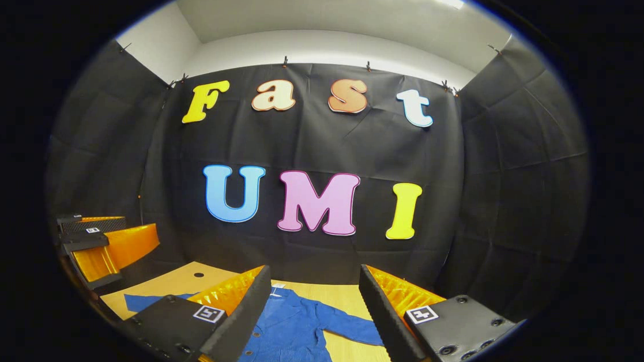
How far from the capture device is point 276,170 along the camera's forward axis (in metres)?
0.819

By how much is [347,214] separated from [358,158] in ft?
0.934

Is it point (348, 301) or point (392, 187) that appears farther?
point (392, 187)

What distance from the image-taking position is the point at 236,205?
0.810 m

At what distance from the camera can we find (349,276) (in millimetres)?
788

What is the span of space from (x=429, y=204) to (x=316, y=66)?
3.458ft

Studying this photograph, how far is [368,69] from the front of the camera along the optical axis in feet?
2.851

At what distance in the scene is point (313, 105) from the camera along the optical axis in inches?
33.01

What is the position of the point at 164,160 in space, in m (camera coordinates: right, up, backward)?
(-0.856, 0.143, -0.723)

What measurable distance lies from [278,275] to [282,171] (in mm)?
586

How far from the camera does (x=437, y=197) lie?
779 millimetres

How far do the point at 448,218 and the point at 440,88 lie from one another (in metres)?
0.867

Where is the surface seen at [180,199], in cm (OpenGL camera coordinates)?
(-76.7, -10.6, -78.1)

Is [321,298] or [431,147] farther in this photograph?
[431,147]

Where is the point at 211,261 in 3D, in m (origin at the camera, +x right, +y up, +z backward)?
(-0.610, -0.504, -0.790)

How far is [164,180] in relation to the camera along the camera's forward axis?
0.718m

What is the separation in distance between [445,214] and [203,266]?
1.335 m

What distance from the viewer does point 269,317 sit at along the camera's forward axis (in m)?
0.423

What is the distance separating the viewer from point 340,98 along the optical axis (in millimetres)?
838

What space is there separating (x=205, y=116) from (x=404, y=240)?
4.249 ft

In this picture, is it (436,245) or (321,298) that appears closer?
(321,298)
